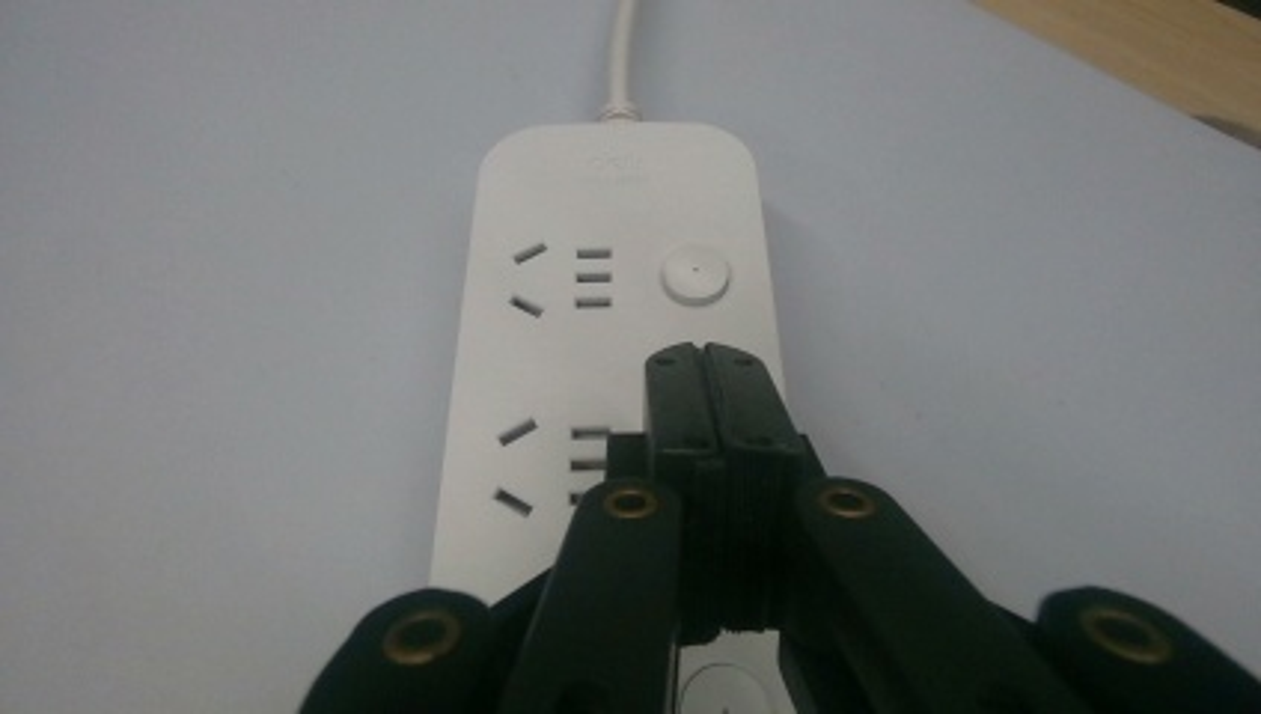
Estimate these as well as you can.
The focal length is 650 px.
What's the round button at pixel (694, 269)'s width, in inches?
approximately 0.6 in
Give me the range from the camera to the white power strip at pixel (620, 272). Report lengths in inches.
approximately 5.6 in
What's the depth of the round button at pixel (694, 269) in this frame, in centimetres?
approximately 14.1 cm
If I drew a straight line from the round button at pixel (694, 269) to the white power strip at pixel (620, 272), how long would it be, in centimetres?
approximately 1.6 cm
